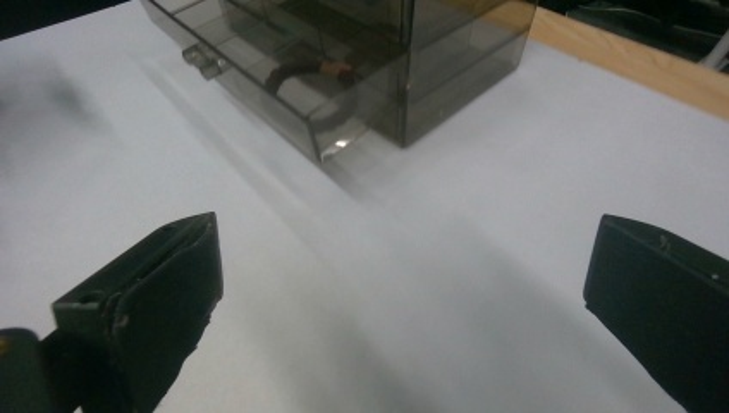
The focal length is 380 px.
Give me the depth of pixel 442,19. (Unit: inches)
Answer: Looks like 7.7 inches.
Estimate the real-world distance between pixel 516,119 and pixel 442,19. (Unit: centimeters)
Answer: Around 10.2 centimeters.
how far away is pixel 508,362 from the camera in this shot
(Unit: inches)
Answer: The camera is 6.6 inches from pixel 508,362.
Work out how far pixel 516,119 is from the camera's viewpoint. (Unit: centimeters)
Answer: 26.3 centimeters or so.
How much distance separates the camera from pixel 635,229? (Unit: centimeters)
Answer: Looks like 7.7 centimeters.
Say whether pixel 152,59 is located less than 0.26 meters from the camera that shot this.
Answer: no
